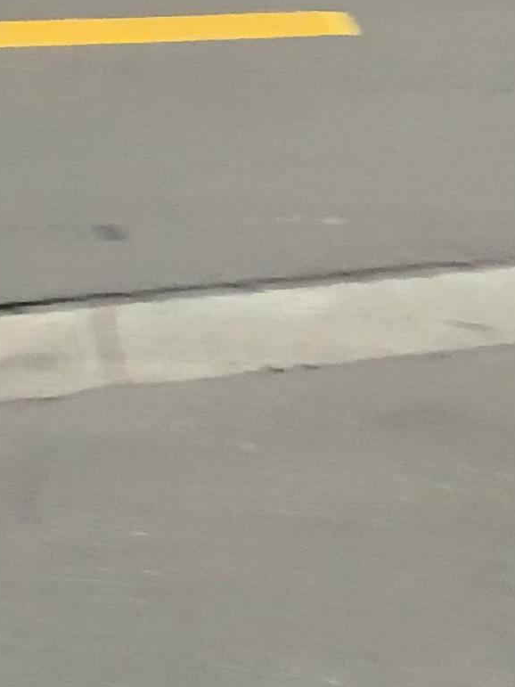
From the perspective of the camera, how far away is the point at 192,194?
116 inches

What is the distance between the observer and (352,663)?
181cm

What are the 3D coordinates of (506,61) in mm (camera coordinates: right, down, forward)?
(636, -719, 3546)

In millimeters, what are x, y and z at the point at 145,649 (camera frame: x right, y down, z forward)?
(-134, 370, 1819)

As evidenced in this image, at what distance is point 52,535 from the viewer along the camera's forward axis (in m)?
1.99

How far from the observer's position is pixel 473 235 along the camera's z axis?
112 inches

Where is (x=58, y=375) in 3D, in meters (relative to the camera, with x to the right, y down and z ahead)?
(-0.31, 0.05, 2.30)

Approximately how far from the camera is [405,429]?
221cm

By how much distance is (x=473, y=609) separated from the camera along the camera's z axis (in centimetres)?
188

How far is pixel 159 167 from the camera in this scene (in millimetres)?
3045

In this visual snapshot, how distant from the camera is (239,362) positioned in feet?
7.71

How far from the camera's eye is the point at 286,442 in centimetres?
217
